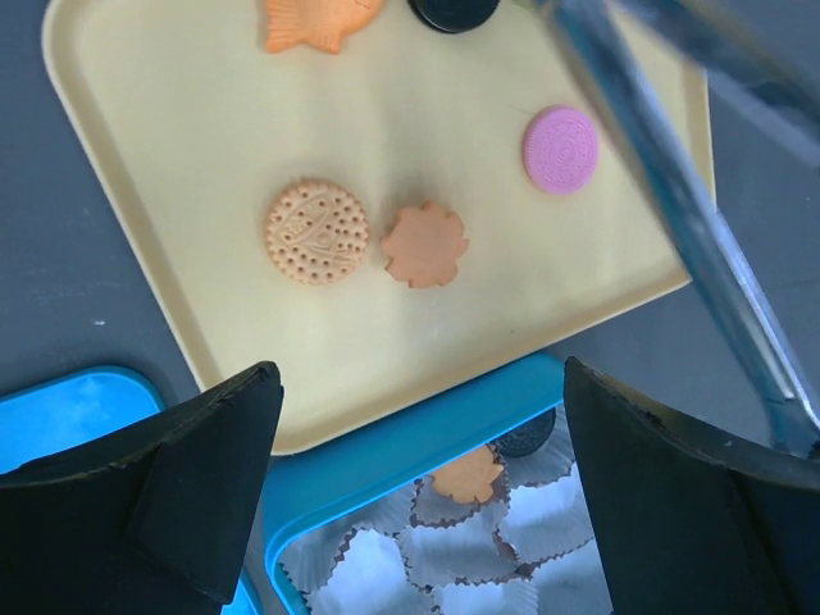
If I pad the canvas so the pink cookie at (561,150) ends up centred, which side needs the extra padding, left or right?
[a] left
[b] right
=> b
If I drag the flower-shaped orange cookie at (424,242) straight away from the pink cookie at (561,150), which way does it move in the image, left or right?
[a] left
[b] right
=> a
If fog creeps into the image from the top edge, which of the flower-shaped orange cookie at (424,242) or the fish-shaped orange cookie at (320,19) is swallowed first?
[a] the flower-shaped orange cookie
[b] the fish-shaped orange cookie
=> b
